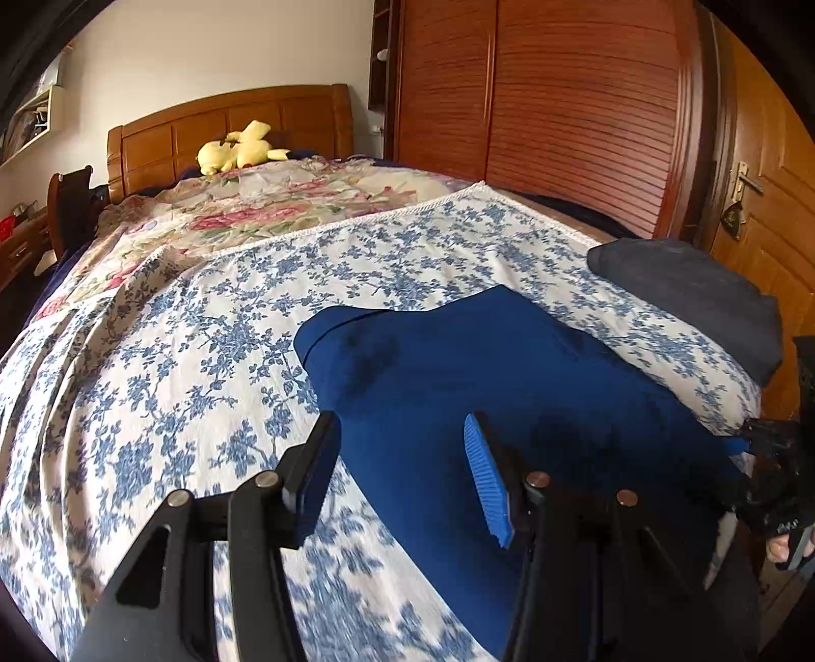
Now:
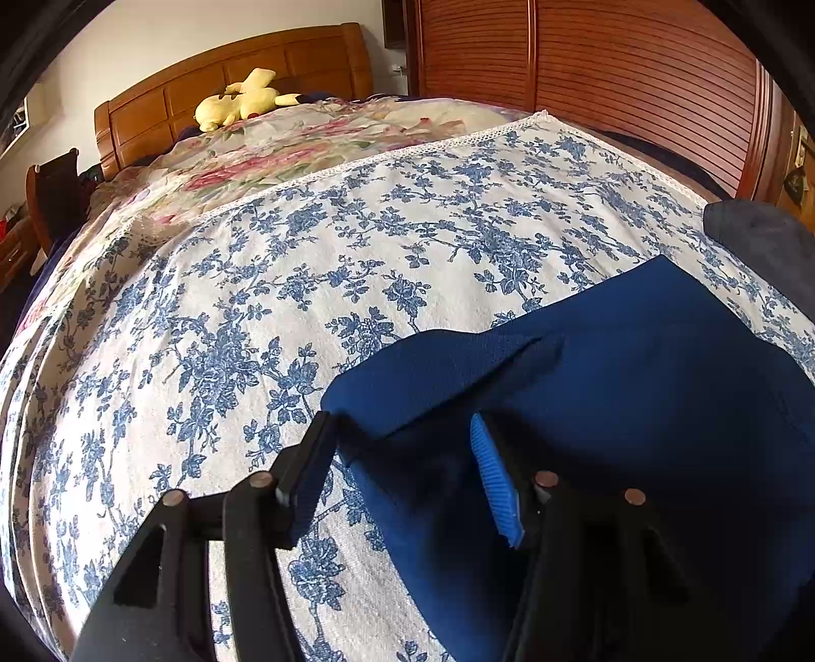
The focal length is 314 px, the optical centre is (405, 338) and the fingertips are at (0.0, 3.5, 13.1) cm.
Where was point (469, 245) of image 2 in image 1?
[386, 286]
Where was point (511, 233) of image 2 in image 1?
[416, 279]
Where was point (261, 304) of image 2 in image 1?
[260, 312]
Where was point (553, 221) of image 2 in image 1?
[450, 271]
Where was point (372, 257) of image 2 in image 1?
[327, 291]
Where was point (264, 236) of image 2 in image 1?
[261, 274]
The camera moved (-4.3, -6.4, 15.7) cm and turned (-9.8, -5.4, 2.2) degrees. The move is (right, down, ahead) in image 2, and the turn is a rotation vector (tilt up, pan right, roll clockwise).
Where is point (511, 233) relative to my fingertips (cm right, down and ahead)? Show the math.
Match in image 1: (416, 279)
Lens distortion: too large to triangulate
Depth by eye ≈ 25.5 cm
Right of the camera ≈ 9.4 cm
Down from the camera ≈ -9.3 cm
Offset = (right, down, depth) - fingertips = (9.4, -9.3, 25.5) - (0.0, 3.5, 13.1) = (9.4, -12.8, 12.4) cm
If I closed now, would that point be between the fingertips? no
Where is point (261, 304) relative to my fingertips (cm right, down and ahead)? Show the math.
Match in image 1: (260, 312)
Lens distortion: small
Without the rotation = (260, 312) rotated by (9.8, 5.4, -2.2) degrees = (289, 264)
Parallax in y = 264 - 304 = -40 px
Pixels from centre = 264 - 338 = -74 px
Depth = (focal length * move down - pixels from centre * move ahead) / parallax = (314 * (-6.4) - (-74) * 15.7) / (-40) = (-2009.6 - (-1161.8)) / (-40) = -847.8 / (-40) = 21.2 cm
Right of the camera ≈ -10.6 cm
Down from the camera ≈ -2.5 cm
Offset = (right, down, depth) - fingertips = (-10.6, -2.5, 21.2) - (0.0, 3.5, 13.1) = (-10.6, -6.0, 8.1) cm
If I closed now, would that point be between the fingertips? no
